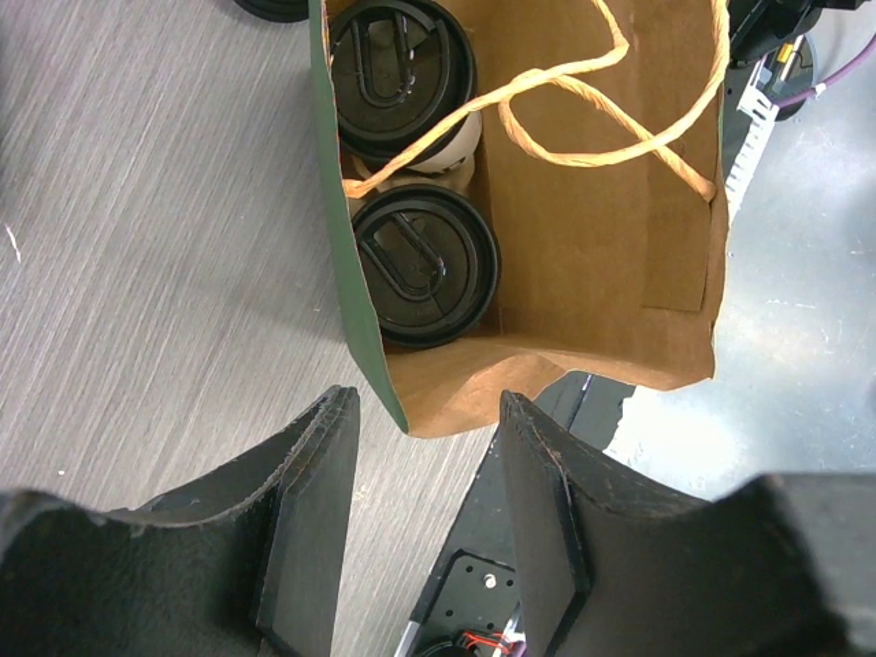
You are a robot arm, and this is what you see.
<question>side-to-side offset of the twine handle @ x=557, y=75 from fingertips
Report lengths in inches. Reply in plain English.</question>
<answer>Compared with the fingertips, the twine handle @ x=557, y=75 sits off to the side by 1.4 inches to the right.</answer>
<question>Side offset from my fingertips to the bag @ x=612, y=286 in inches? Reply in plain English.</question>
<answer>Centering the tool tip on the bag @ x=612, y=286 calls for a sideways translation of 3.3 inches to the right.</answer>
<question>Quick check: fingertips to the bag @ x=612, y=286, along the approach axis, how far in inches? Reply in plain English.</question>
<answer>Along the gripper's pointing direction, the bag @ x=612, y=286 lies ahead of the fingertips by 3.7 inches.</answer>
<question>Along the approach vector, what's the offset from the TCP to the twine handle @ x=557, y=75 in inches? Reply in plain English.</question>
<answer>The forward distance from the fingertips along the gripper's pointing direction to the twine handle @ x=557, y=75 is 2.5 inches.</answer>
